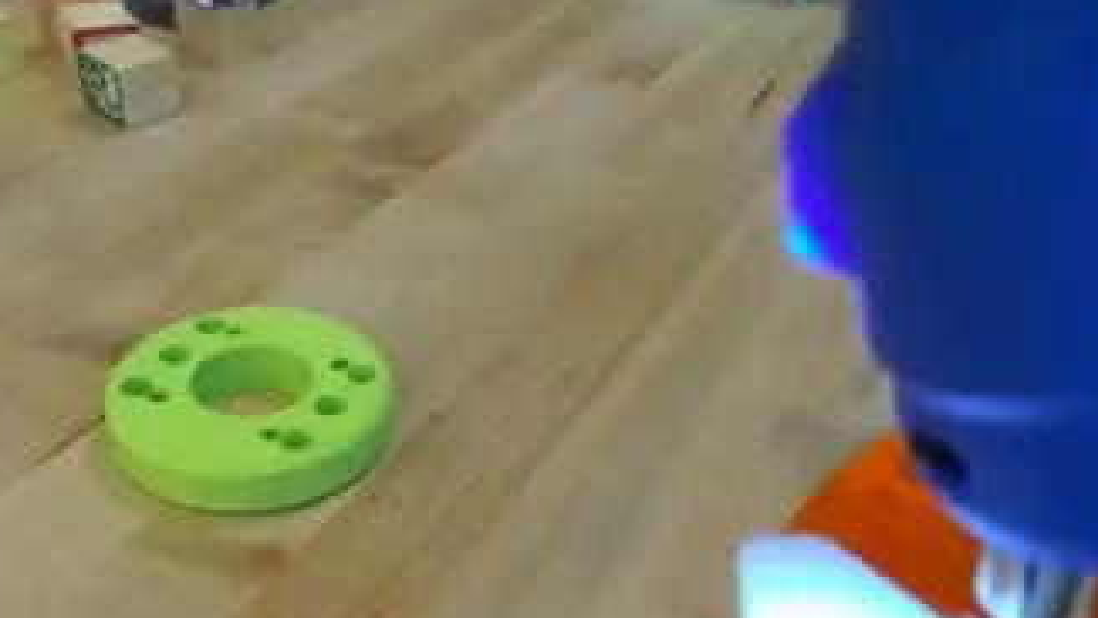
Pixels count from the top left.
[request] The lime-green disc — how wide is it in reality?
[reply] 8.5 centimetres
[request] the depth at the lime-green disc?
[reply] 41.7 centimetres
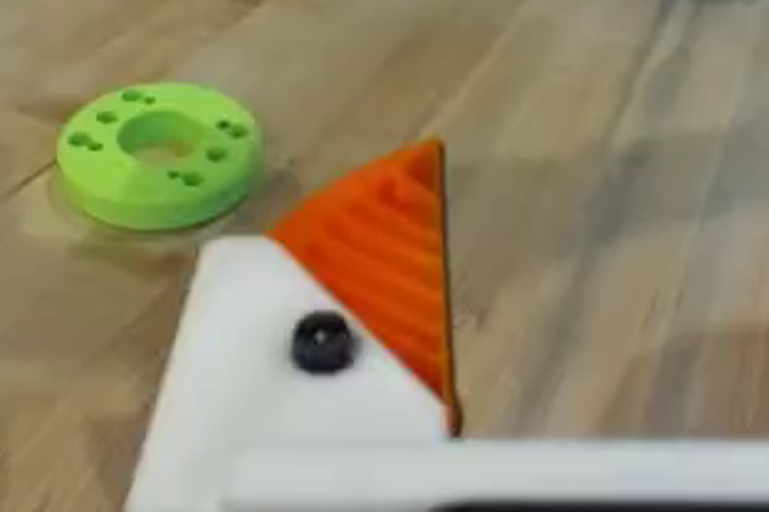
[request] The green disc — how wide is it in reality?
[reply] 8.6 centimetres
[request] the depth at the green disc?
[reply] 42.8 centimetres
